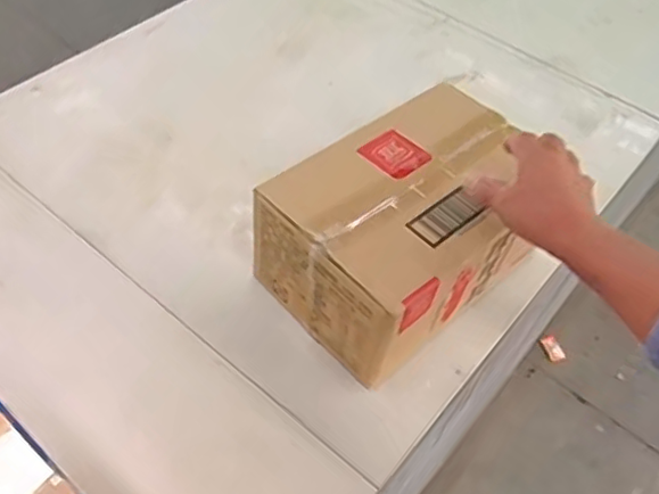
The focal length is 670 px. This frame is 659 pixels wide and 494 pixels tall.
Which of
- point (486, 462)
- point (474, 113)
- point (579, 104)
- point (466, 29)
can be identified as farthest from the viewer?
point (486, 462)

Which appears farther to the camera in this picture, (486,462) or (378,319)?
(486,462)

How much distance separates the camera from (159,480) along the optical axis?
2.239ft

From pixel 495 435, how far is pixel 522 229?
111.2 cm

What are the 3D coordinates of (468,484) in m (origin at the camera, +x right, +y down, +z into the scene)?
(0.313, 0.536, 1.524)

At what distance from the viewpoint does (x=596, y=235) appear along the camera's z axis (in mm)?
569

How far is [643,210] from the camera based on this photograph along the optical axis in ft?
6.973

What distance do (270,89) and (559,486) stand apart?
1.134 metres

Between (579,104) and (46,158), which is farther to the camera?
(579,104)

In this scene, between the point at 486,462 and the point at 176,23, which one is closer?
the point at 176,23

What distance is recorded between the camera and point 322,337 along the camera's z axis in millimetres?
762

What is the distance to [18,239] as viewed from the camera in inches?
32.16

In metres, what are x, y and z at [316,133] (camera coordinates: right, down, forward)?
(-0.020, -0.179, 1.057)

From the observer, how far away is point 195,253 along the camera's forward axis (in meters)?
0.837

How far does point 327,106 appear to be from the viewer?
1.066 m

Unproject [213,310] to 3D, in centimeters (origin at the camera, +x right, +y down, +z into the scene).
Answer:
(-13.9, 7.5, 79.0)

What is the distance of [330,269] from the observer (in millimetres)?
672

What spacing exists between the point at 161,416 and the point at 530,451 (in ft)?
3.713

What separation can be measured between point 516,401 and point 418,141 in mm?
1041

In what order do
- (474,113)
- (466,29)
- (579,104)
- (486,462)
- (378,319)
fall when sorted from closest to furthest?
1. (378,319)
2. (474,113)
3. (579,104)
4. (466,29)
5. (486,462)

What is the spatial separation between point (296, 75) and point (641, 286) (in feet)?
2.216

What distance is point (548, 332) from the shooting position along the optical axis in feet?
5.813

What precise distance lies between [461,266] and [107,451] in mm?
420
